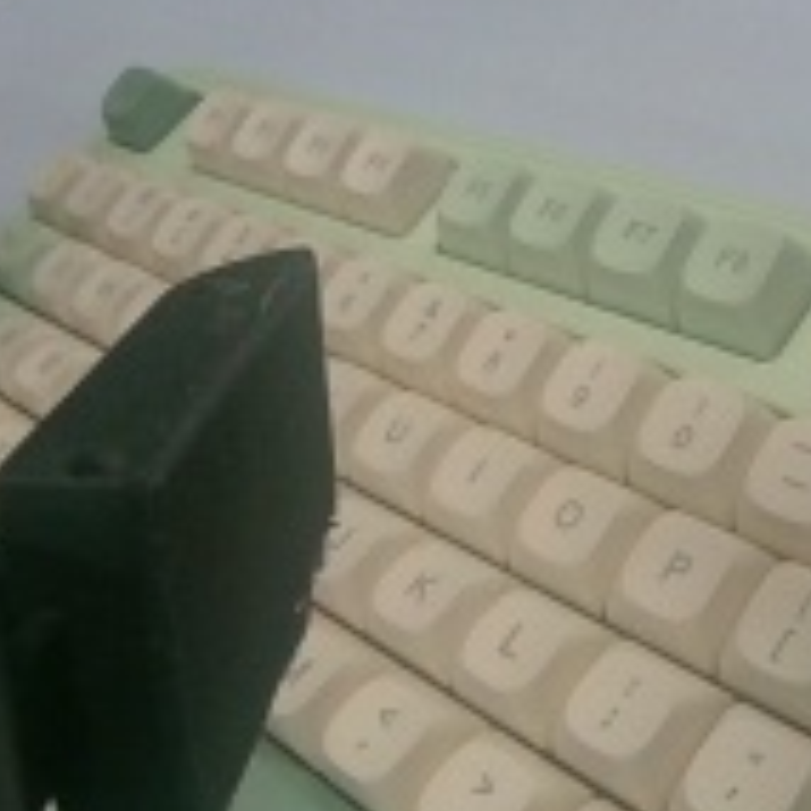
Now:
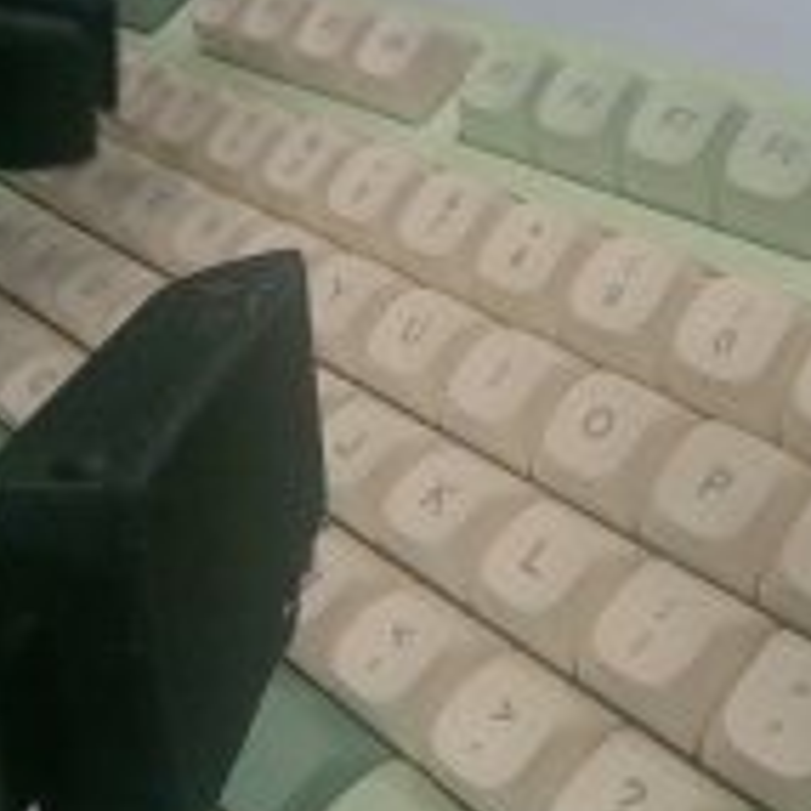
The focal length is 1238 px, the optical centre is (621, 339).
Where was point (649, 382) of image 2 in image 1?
[615, 476]
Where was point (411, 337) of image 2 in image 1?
[394, 438]
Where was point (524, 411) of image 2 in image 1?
[500, 505]
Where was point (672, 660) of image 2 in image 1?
[637, 734]
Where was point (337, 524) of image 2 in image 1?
[327, 615]
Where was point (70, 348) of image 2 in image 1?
hidden
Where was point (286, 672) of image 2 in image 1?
[279, 755]
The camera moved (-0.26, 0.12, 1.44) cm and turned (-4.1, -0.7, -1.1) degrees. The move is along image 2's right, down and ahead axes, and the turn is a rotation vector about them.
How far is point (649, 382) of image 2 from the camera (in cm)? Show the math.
Same point in image 1: (615, 476)
Lens distortion: small
Without the rotation = (615, 476) rotated by (4.1, 0.7, 1.1) degrees = (628, 387)
Parallax in x = 628 − 649 = -21 px
Pixels from centre = 628 − 621 = 7 px
Depth = (focal length × move right − pixels from centre × move ahead) / parallax = (1238 × (-0.26) − 7 × 1.44) / (-21) = (-321.88 − 10.08) / (-21) = -331.96 / (-21) = 15.8 cm
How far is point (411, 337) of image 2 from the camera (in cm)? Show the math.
Same point in image 1: (394, 438)
Lens distortion: small
Without the rotation = (394, 438) rotated by (4.1, 0.7, 1.1) degrees = (409, 345)
Parallax in y = 345 − 337 = 8 px, too small to triangulate
Depth by eye ≈ 18.2 cm
